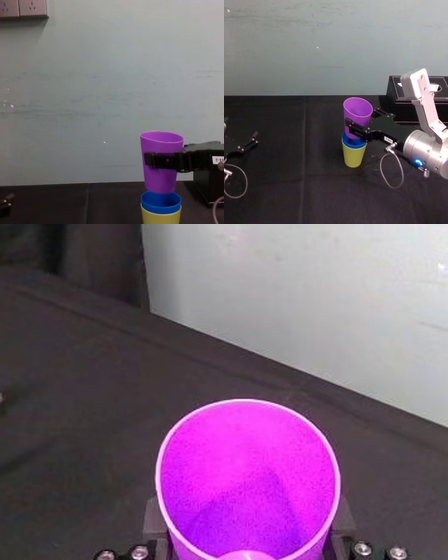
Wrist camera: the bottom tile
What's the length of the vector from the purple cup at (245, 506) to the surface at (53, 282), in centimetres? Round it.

64 centimetres

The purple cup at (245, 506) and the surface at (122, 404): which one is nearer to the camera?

The purple cup at (245, 506)

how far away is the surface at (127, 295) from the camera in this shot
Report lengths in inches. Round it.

33 inches

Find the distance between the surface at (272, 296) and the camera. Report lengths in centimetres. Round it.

86 centimetres

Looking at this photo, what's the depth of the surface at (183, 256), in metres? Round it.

0.96 metres

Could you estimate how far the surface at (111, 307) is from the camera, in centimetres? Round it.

68 centimetres

